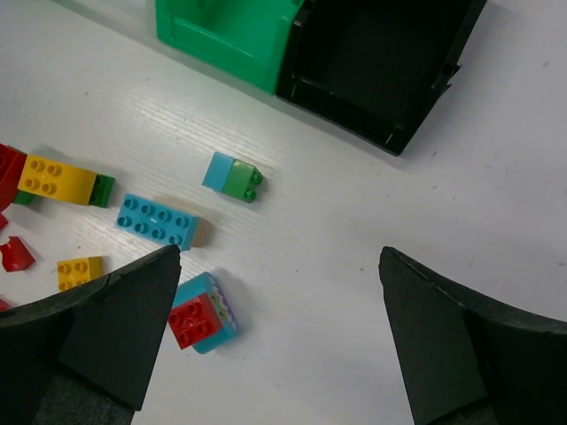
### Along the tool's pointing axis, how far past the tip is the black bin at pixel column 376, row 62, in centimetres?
23.6

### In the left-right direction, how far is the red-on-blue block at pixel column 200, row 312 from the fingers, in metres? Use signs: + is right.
-0.065

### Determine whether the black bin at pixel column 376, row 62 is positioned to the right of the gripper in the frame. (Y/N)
Y

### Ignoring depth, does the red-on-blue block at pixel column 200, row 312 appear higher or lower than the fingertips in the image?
lower

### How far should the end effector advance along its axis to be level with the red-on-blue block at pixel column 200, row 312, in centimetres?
2.9

